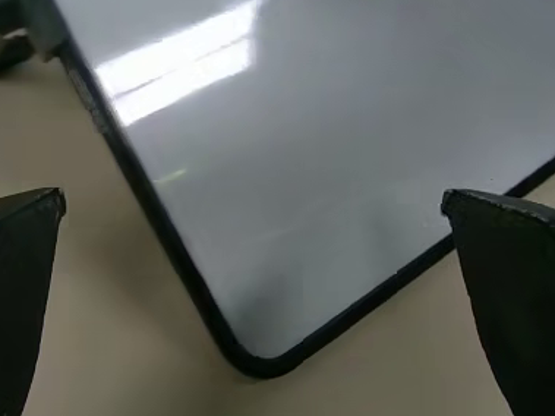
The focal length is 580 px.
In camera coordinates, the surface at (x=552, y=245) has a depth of eight centimetres.
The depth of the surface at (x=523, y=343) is nine centimetres.
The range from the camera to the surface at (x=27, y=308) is eight centimetres.
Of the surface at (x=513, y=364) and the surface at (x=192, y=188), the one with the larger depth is the surface at (x=192, y=188).
